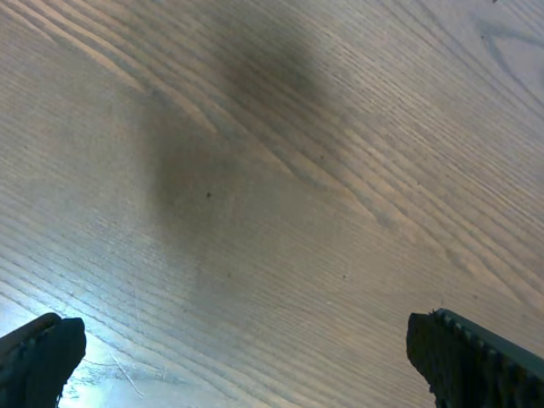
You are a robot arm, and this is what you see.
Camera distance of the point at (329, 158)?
about 0.328 metres
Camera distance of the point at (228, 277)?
about 0.287 metres
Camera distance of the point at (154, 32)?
about 0.288 metres
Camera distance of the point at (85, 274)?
about 0.253 metres
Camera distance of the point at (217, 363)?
about 0.278 metres
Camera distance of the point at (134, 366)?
about 0.258 metres
